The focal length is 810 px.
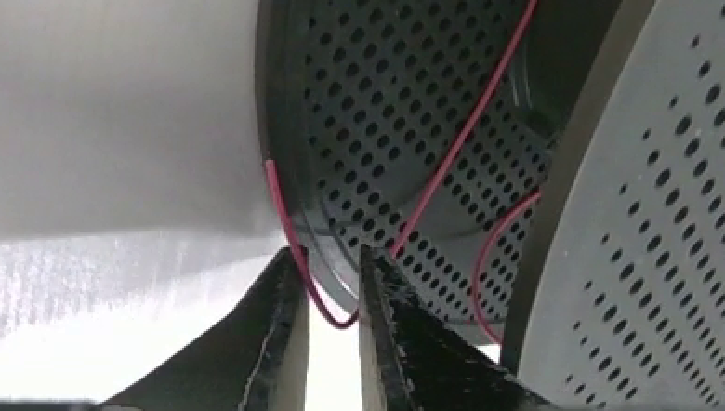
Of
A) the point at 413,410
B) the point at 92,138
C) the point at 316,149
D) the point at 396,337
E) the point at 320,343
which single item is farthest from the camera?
the point at 320,343

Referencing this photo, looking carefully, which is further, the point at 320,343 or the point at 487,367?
the point at 320,343

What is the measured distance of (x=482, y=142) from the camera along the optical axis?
0.171 meters

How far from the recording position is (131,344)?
5.86 inches

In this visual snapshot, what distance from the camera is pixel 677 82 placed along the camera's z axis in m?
0.092

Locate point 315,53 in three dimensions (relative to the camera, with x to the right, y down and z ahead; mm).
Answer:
(-8, -25, 132)

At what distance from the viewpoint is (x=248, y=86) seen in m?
0.134

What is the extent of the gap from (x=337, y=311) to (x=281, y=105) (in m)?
0.058

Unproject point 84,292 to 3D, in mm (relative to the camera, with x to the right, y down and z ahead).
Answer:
(-48, 15, 137)

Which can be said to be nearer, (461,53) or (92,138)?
(92,138)

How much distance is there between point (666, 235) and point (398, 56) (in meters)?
0.057

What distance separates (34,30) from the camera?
0.108 metres

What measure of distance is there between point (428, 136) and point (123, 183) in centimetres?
6.1

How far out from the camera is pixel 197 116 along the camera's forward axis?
131mm

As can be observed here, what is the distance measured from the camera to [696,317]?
0.423 feet

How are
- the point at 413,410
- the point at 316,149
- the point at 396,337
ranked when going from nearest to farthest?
the point at 413,410, the point at 396,337, the point at 316,149

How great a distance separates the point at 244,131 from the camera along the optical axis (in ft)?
0.454

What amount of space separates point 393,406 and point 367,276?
0.048 metres

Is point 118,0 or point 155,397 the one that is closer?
point 155,397

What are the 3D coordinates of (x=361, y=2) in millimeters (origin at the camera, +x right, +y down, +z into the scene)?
(-1, -34, 133)

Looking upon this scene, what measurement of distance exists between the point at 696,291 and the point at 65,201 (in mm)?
99

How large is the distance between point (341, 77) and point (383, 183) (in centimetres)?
2.9

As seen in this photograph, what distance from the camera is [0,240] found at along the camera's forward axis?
12.2 centimetres
